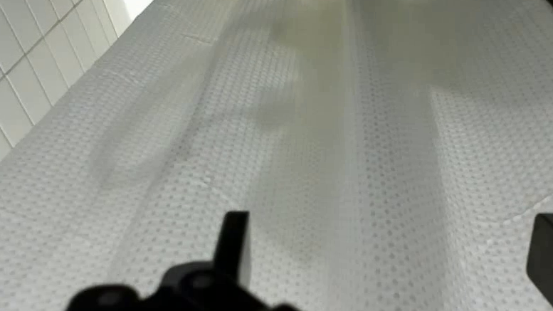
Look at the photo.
> Judge whether the point at (19,72) lies more than 0.6 m away from the camera. Format: JSON
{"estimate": true}
> Would you say the point at (225,272) or the point at (76,48) is farther from the camera? Format: JSON
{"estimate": "point at (76,48)"}
> please estimate depth for the point at (41,61)
Report lengths in meters. Format: JSON
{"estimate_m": 1.028}
> How far does the point at (53,30) lie from the point of view of this shot (meters)? Format: JSON
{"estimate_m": 1.073}
> How far is the point at (48,72) from where the picture was taken (meters)? Format: JSON
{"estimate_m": 1.044}
